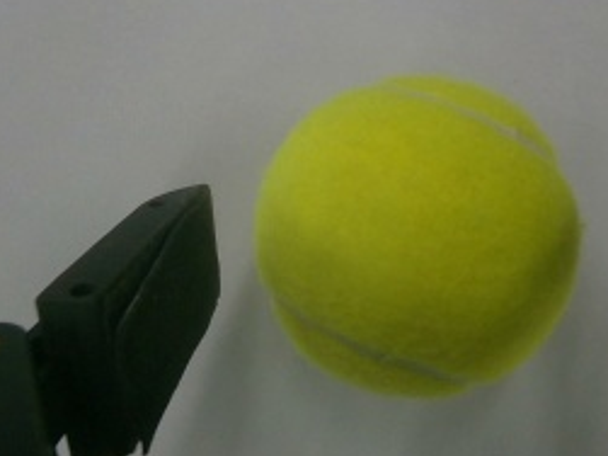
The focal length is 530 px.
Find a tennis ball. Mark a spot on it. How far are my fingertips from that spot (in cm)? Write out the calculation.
Where the fingertips would meet: at (413, 214), depth ≈ 11.4 cm
Tennis ball: at (415, 221), depth ≈ 8.5 cm
Forward = object depth - fingertip depth = 8.5 - 11.4 = -2.9 cm
Right of the fingertips ≈ -0.2 cm
Down from the fingertips ≈ -0.1 cm
Distance = √(forward² + right² + down²) = √((-2.9)² + (-0.2)² + (-0.1)²) = 2.9 cm
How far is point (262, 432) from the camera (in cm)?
13.0
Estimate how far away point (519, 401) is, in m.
0.140
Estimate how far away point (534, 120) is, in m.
0.161
